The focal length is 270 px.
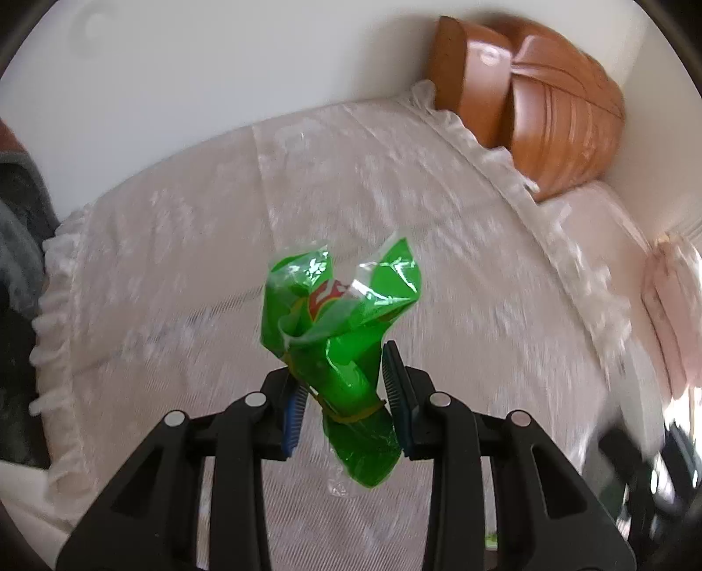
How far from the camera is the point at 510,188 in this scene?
11.73 inches

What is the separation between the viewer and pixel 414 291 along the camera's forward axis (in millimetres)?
89

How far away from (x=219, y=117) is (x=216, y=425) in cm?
41.9

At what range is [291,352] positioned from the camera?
8.2 cm

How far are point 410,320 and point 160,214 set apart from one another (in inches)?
12.11

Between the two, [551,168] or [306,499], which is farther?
[551,168]

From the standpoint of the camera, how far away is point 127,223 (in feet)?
0.852

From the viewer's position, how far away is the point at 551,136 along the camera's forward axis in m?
0.449

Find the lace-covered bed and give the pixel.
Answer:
(176, 272)

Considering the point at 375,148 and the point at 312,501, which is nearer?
the point at 312,501

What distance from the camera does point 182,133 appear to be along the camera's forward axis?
30.6cm

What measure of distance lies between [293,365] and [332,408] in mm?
21

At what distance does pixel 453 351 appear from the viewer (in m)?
0.211

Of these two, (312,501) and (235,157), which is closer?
(312,501)

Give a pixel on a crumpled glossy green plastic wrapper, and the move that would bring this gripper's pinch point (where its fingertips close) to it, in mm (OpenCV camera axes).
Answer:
(338, 334), offset (-2, -20, -51)

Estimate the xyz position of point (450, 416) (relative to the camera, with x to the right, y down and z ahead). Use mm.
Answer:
(29, 36, 65)

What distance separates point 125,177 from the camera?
30.0cm

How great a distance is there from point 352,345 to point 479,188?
0.307 meters

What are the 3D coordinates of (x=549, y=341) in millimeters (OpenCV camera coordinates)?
(209, 57, 215)
